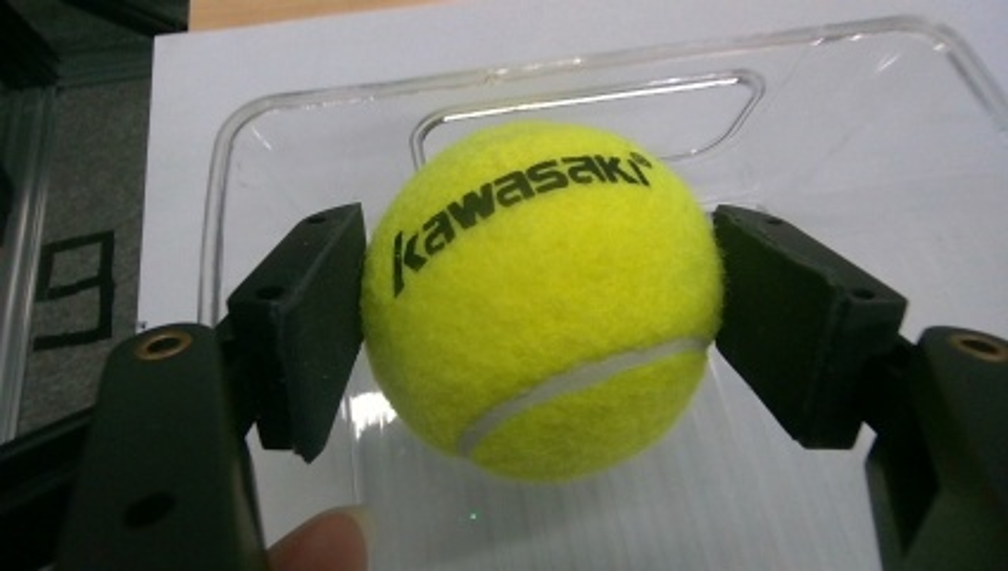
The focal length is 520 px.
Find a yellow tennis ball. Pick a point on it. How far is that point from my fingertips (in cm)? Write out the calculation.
Where the fingertips would meet: at (526, 263), depth ≈ 10.8 cm
Yellow tennis ball: at (540, 296), depth ≈ 6.4 cm
Ahead = object depth - fingertip depth = 6.4 - 10.8 = -4.4 cm
Right of the fingertips ≈ 0.0 cm
Down from the fingertips ≈ 0.6 cm
Distance = √(ahead² + right² + down²) = √((-4.4)² + 0.0² + 0.6²) = 4.4 cm
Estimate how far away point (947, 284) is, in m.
0.169
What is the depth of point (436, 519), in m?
0.136
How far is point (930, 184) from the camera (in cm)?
18.3
